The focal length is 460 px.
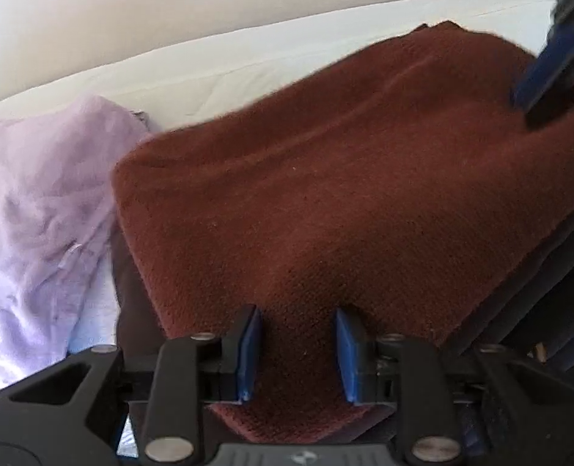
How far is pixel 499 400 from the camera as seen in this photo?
71 mm

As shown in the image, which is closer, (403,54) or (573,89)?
(573,89)

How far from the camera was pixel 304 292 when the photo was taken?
142 millimetres

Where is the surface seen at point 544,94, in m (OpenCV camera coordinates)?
(0.136, -0.072, 0.204)

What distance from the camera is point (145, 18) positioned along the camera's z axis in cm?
74.5

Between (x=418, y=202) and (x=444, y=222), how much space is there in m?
0.011

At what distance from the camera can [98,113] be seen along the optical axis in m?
0.577

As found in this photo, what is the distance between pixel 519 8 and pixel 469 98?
1.461ft

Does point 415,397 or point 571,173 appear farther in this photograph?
point 571,173

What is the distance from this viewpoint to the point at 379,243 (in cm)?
14.4

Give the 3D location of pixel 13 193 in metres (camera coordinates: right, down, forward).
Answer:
(-0.357, -0.046, 0.513)

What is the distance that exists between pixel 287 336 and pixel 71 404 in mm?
78

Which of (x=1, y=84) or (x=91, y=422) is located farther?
(x=1, y=84)

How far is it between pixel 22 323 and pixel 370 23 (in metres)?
0.632

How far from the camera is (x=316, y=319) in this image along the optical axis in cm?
13.7

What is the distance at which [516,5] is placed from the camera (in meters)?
0.512

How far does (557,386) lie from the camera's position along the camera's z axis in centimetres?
7.3

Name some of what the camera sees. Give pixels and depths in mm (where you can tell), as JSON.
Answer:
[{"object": "folded dark red knit garment", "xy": [373, 174]}, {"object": "crumpled lilac garment", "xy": [7, 217], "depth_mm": 502}]
